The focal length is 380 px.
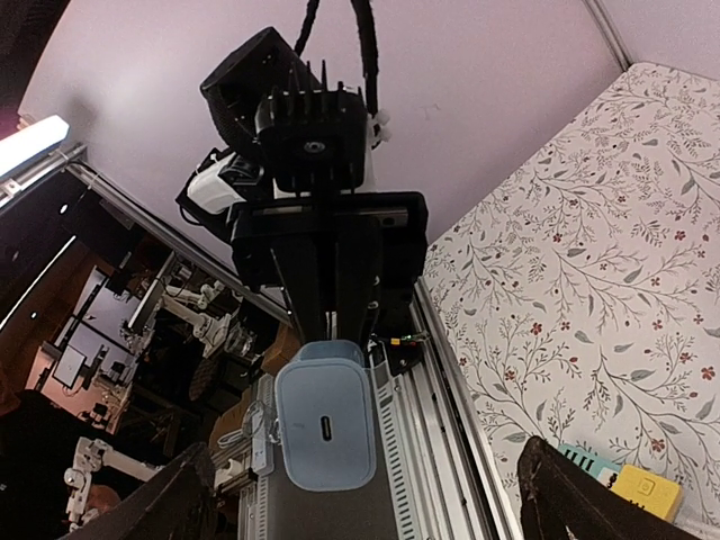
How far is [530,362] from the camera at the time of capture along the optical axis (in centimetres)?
48.4

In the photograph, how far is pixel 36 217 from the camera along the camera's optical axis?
11.274ft

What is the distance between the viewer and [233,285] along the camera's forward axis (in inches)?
33.83

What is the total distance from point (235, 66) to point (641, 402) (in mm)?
489

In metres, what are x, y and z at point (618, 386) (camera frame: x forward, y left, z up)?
(0.370, -0.302, -0.140)

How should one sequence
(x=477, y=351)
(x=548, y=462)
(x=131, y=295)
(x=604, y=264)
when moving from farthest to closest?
(x=131, y=295) > (x=477, y=351) > (x=604, y=264) > (x=548, y=462)

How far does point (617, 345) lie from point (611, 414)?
0.290 feet

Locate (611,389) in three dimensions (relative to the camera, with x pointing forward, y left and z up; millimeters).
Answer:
(374, -295, -144)

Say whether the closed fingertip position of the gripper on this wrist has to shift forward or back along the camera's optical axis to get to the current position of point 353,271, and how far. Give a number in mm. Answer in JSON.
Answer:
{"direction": "forward", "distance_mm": 72}

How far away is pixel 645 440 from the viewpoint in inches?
12.09

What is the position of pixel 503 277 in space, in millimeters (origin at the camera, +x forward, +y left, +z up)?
(614, -236, -16)

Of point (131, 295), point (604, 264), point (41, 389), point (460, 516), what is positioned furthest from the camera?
point (131, 295)

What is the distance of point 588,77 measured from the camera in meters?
0.685

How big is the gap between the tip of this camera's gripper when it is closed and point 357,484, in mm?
17

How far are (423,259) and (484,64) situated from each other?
64.7 cm

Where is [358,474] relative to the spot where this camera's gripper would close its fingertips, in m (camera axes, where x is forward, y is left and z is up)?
(0.011, 0.002, -0.009)

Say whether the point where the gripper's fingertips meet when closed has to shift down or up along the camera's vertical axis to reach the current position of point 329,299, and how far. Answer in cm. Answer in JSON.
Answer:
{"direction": "up", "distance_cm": 3.9}

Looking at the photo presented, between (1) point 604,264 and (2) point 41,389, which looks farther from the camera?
(2) point 41,389

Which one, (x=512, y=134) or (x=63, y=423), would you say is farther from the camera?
(x=63, y=423)

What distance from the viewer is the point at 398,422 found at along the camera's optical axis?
59.6 centimetres

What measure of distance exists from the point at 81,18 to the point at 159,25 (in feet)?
0.600

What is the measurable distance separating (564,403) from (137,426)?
3665 mm

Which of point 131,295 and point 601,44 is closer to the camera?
point 601,44

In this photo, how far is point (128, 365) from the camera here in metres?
3.304

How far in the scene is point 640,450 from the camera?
30.5 centimetres

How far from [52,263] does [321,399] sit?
5420mm

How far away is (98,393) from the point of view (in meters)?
2.860
